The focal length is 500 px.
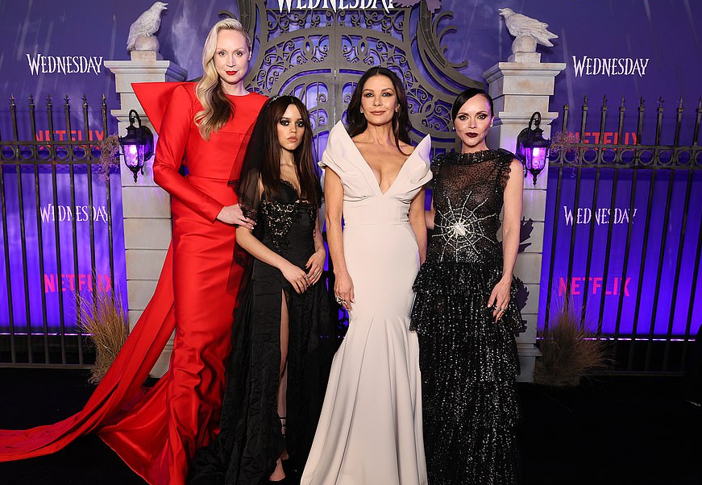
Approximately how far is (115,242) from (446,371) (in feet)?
11.8

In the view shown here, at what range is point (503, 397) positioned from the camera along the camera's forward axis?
85.4 inches

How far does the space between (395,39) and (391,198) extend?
2194mm

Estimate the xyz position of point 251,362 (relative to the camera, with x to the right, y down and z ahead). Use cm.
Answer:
(-47, 57, 234)

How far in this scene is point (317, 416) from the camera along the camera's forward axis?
8.07ft

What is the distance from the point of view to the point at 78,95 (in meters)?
4.43

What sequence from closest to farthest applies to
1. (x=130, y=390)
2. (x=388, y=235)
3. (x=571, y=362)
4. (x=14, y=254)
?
(x=388, y=235) → (x=130, y=390) → (x=571, y=362) → (x=14, y=254)

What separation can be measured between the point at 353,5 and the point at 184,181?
2461mm

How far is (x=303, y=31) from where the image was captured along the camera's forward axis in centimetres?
388

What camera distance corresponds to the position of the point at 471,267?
87.5 inches

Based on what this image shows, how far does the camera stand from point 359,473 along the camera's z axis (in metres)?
2.24

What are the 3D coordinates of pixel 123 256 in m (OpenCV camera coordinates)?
(-2.14, 0.13, 4.63)

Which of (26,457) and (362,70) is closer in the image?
(26,457)

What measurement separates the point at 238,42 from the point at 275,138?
572 millimetres

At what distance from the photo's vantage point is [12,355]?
4088mm

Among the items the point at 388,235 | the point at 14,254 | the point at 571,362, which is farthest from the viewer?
the point at 14,254

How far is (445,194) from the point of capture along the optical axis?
7.48 feet

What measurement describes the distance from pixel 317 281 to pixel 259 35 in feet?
8.45

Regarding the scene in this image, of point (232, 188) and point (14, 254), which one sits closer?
point (232, 188)

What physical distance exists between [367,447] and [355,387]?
0.87ft

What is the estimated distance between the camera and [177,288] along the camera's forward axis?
250 cm

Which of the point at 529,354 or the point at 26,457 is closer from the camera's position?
the point at 26,457

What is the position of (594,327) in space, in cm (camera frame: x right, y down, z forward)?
(227, 79, 470)
